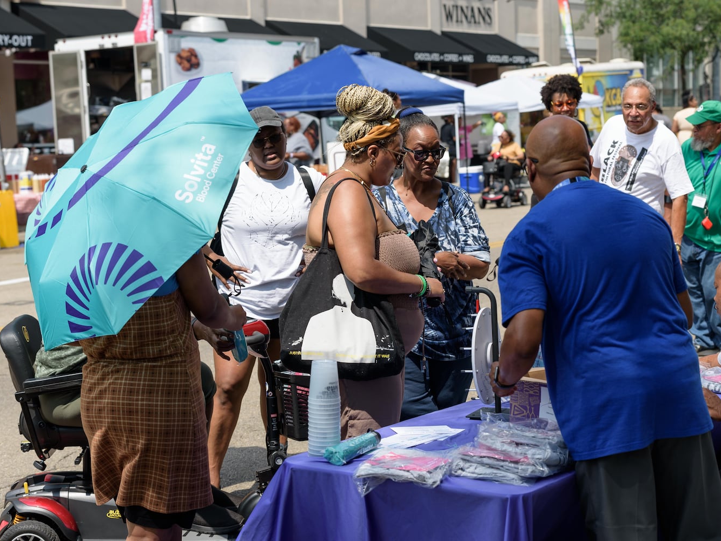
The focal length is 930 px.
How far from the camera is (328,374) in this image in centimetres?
328

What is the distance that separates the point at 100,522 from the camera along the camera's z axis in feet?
13.5

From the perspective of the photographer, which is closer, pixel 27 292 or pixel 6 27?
pixel 27 292

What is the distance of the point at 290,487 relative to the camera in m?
3.10

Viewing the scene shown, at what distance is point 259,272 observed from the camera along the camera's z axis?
190 inches

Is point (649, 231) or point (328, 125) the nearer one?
point (649, 231)

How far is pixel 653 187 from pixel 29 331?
4205mm

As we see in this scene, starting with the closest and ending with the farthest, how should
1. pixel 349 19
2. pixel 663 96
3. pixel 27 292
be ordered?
1. pixel 27 292
2. pixel 349 19
3. pixel 663 96

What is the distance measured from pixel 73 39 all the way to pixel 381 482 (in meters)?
16.9

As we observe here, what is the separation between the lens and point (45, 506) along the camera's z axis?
13.4 ft

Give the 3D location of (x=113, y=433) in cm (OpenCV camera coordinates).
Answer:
(-84, 56, 319)

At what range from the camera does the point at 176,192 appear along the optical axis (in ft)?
9.76

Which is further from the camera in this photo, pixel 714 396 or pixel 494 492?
pixel 714 396

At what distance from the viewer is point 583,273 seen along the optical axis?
266cm

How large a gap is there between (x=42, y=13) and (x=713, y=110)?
19682 millimetres

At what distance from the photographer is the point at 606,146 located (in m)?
6.53

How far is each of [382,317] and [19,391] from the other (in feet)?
5.53

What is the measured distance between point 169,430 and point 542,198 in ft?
4.81

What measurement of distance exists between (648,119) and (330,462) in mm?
4267

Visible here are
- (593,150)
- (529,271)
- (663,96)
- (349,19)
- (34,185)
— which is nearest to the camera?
(529,271)

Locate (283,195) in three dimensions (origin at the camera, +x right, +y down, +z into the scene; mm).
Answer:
(-403, -390, 4863)

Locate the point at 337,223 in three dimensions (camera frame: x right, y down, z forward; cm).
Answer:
(-8, -18, 348)

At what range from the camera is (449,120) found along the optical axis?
74.2 feet
